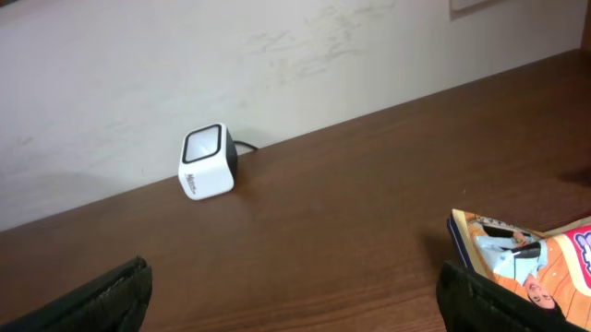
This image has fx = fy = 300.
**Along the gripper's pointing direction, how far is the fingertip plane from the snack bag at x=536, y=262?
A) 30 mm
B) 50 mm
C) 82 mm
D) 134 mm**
C

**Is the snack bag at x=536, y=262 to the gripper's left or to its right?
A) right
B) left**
A

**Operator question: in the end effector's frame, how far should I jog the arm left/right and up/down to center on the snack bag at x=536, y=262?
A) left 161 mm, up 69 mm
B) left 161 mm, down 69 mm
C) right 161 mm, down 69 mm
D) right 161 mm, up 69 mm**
C

